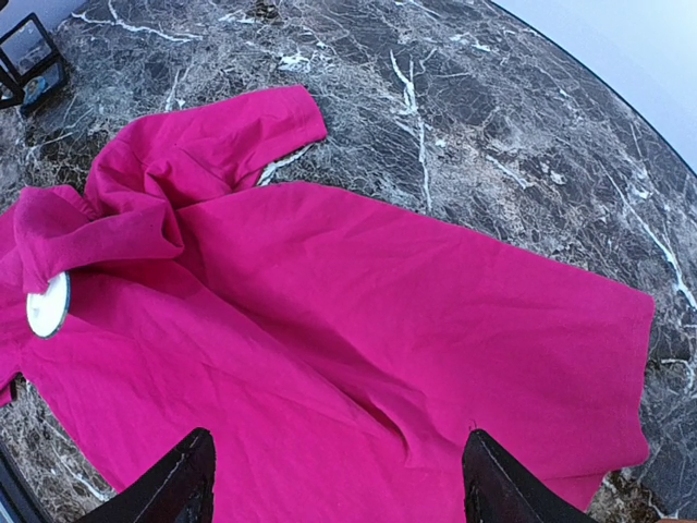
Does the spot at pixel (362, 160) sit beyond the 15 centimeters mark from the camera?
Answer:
Yes
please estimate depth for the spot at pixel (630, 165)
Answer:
28.6 centimeters
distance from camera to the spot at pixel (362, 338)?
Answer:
24.7 centimeters
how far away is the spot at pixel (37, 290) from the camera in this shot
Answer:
15.6 centimeters
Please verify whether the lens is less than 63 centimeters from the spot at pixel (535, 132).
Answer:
Yes
